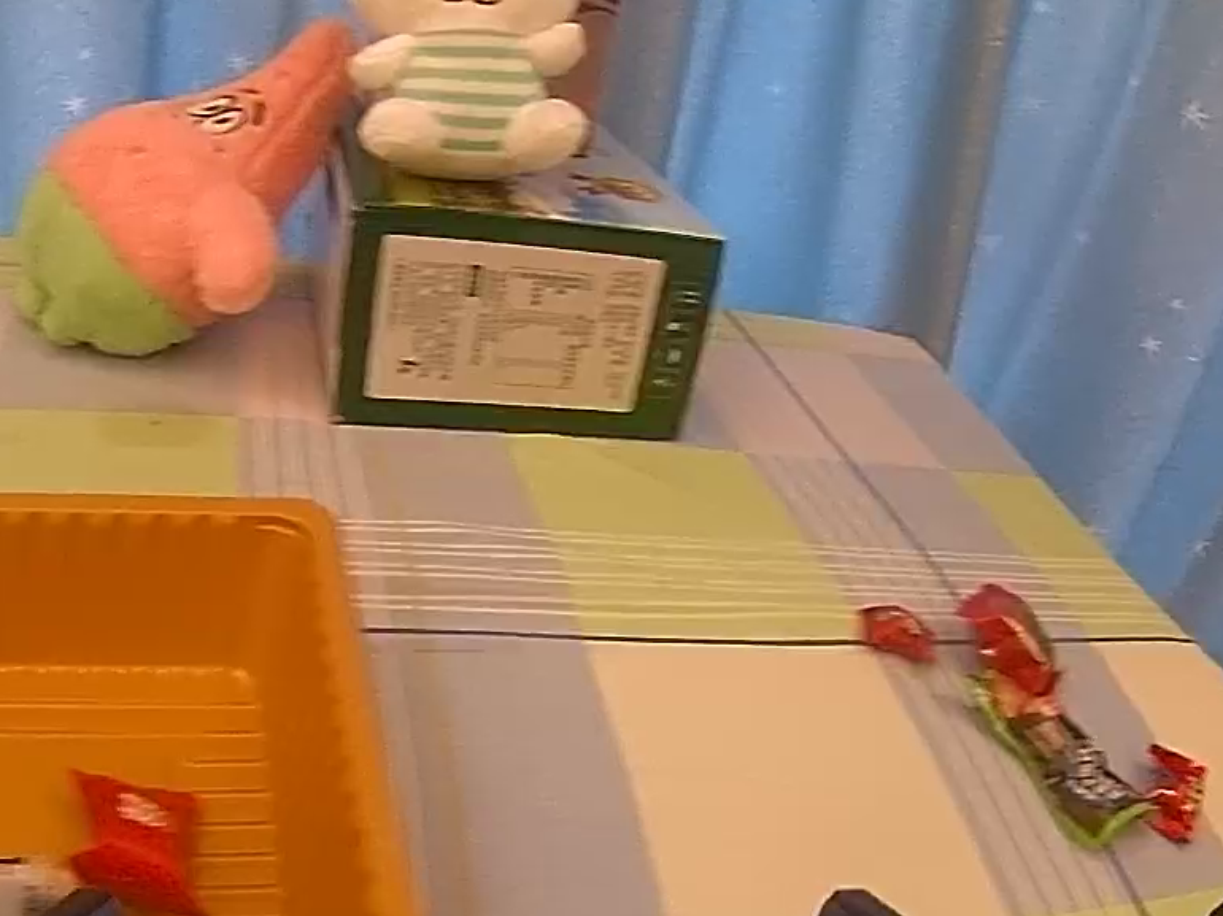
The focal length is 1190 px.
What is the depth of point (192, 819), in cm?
39.7
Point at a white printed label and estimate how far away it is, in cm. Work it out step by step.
Pixel: (501, 326)
Edges: (373, 315), (650, 339)
Size in pixels = √((650 − 373)² + (339 − 315)²) = 278 px
Real size ≈ 15.4 cm
Distance = focal length × real size ÷ size in pixels = 1190 × 15.4 ÷ 278 = 65.9 cm
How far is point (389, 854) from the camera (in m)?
0.33
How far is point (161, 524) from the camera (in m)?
0.44
